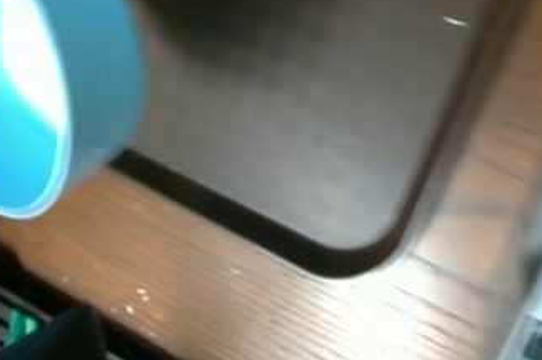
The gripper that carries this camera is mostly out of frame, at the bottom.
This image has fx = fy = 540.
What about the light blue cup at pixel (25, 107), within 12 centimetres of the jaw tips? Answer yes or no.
no
